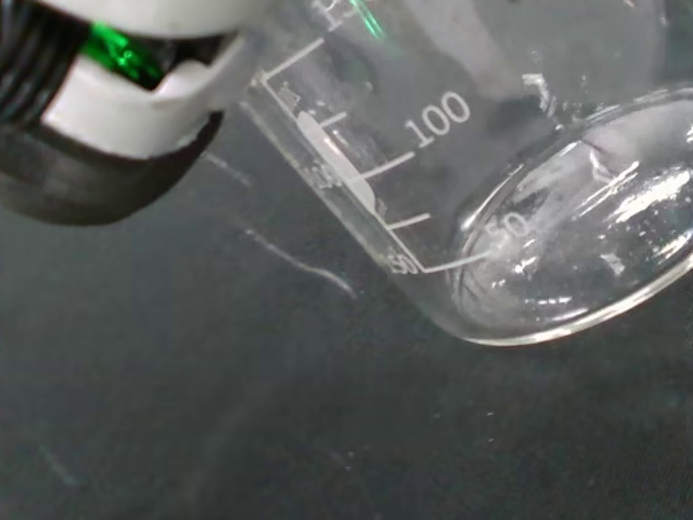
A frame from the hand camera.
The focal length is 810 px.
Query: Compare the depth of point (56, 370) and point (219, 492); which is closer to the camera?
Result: Point (219, 492) is in front.
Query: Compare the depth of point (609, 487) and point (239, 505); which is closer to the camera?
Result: Point (609, 487) is in front.
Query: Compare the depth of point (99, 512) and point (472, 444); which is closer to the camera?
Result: Point (472, 444) is in front.
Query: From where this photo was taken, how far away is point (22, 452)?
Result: The camera is 22.6 centimeters from point (22, 452).
